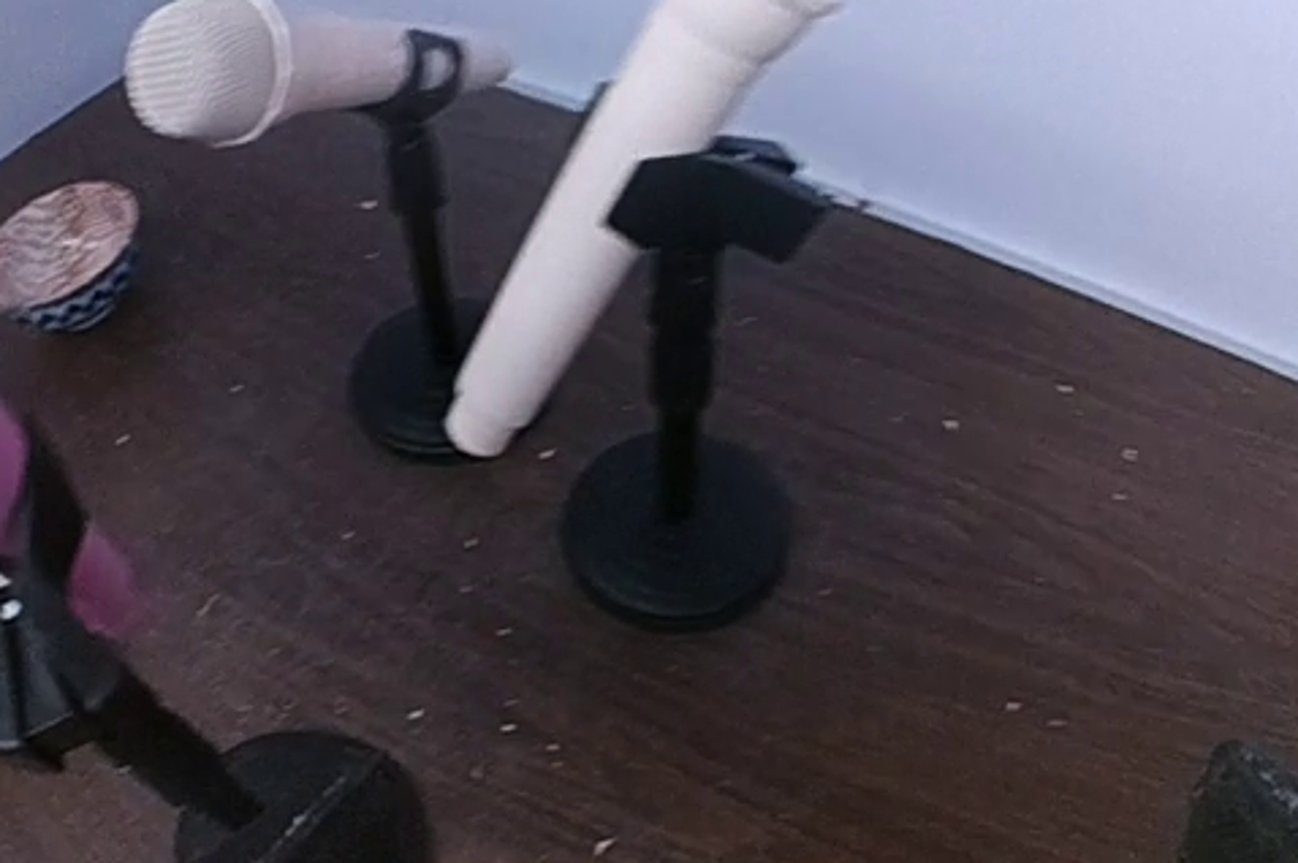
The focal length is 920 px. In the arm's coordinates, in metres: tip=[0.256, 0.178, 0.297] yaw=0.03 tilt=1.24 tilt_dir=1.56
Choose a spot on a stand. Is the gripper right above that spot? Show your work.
Stand: at (408, 359)
Where the gripper would land: below the picture
Error right in the picture ≈ -0.179 m
Error up in the picture ≈ 0.309 m
Picture right, in the arm's axes = (cos(yaw), sin(yaw)) = (cos(0.03), sin(0.03)) = (1.000, 0.030)
Picture up, in the arm's axes = (-sin(yaw), cos(yaw)) = (-0.030, 1.000)
Move = error right × picture right + error up × picture up = -0.179 × (1.000, 0.030) + 0.309 × (-0.030, 1.000) = (-0.188, 0.304) m
New position = tip + move = (0.256, 0.178) + (-0.188, 0.304) = (0.068, 0.482) m
Distance to move = √((-0.188)² + 0.304²) = 0.357 m
Lined up (within 0.02 m)? 0.357 ≥ 0.02, so no
